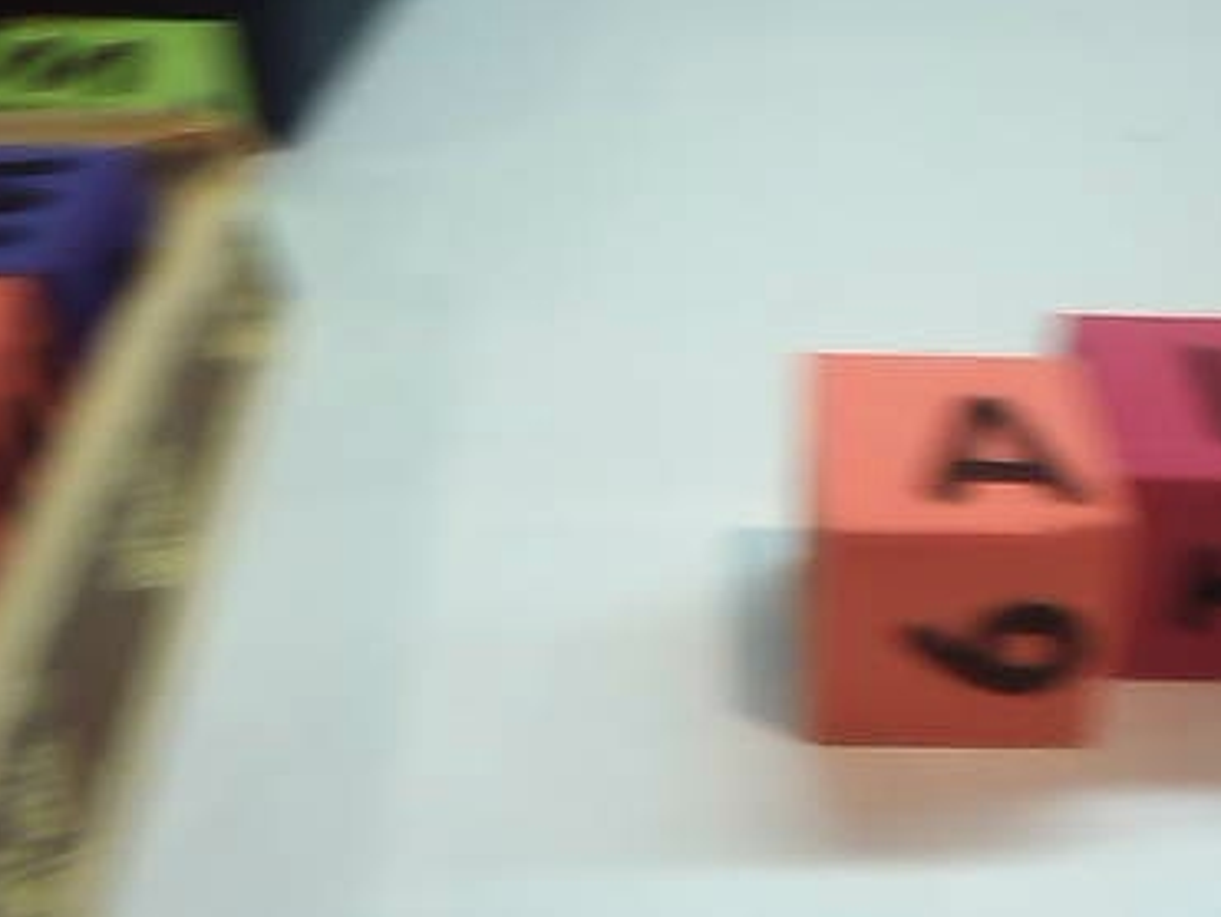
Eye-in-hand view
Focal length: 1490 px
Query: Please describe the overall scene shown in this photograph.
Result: The photograph is a blurred view of a pale surface with an orange-red block and a partly visible magenta block on the right, both bearing black markings. On the left, green, purple and red blocks are partly visible beside a beige, patterned edge. A dark area appears at the upper left.
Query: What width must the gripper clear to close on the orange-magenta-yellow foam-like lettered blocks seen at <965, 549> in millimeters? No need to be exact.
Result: 53
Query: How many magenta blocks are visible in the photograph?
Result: One magenta block
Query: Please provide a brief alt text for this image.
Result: Colourful marked blocks on a pale surface
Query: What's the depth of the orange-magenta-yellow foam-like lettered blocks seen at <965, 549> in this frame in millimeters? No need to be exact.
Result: 240
